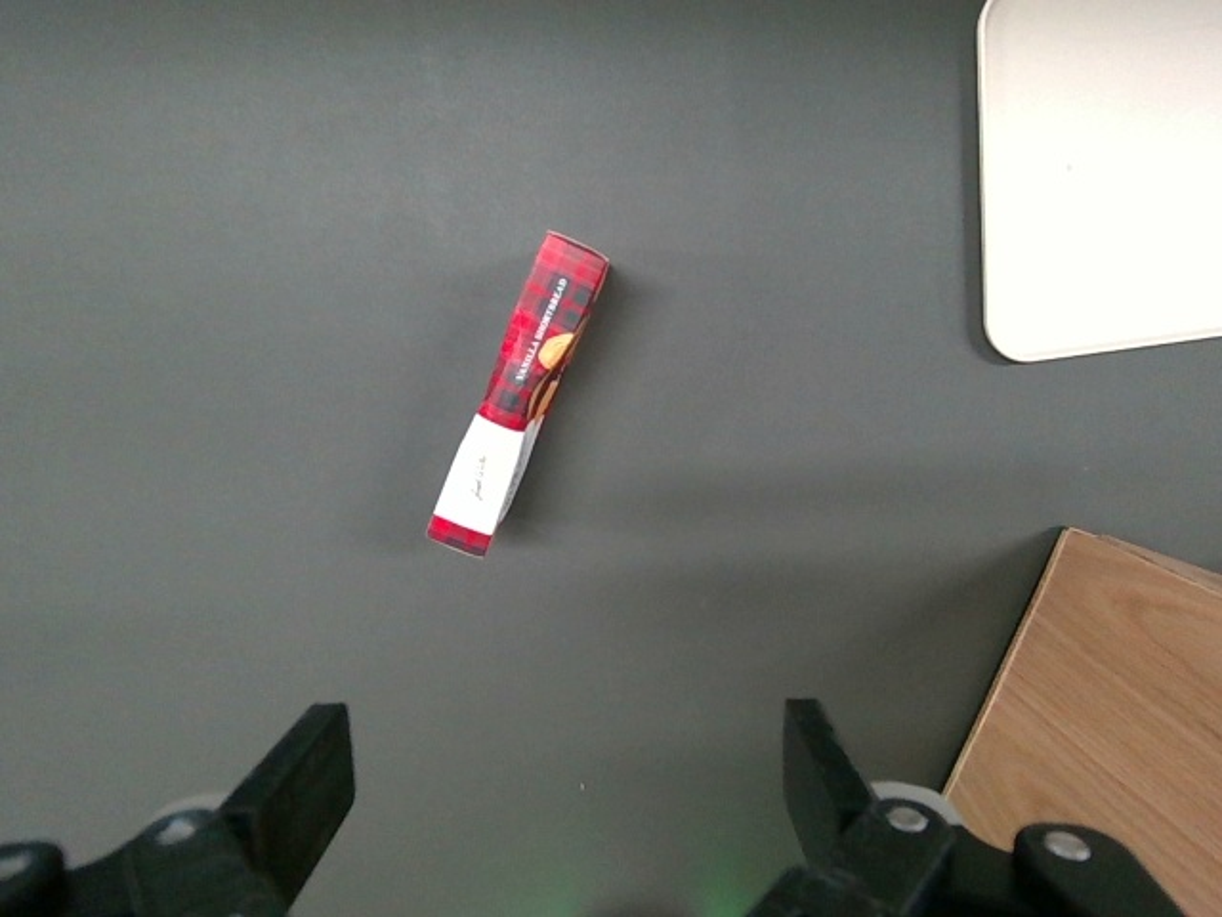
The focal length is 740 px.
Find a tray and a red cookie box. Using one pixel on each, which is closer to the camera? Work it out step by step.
Tray: pixel (1096, 172), depth ≈ 53.2 cm
Red cookie box: pixel (520, 394), depth ≈ 45.5 cm
Depths: 45.5 < 53.2
Closer to the camera: red cookie box
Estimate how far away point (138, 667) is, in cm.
59.6
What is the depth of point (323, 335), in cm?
54.8
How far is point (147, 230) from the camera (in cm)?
52.9
